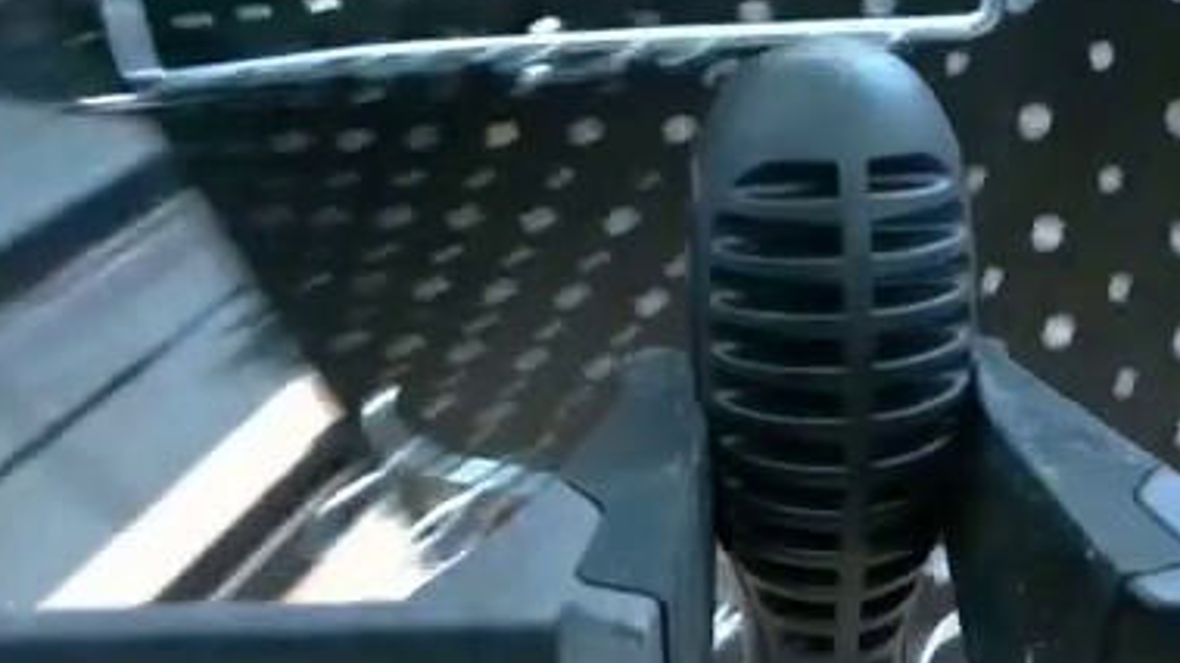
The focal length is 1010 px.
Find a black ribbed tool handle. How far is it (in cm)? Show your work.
Location: (835, 322)
Endpoints: (706, 412), (967, 405)
Size in pixels = √((967 - 706)² + (412 - 405)²) = 261 px
Real size ≈ 2.3 cm
Depth = focal length × real size / size in pixels = 1010 × 2.3 / 261 = 8.9 cm
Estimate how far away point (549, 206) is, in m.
0.26
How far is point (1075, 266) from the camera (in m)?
0.20
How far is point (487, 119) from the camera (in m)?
0.24
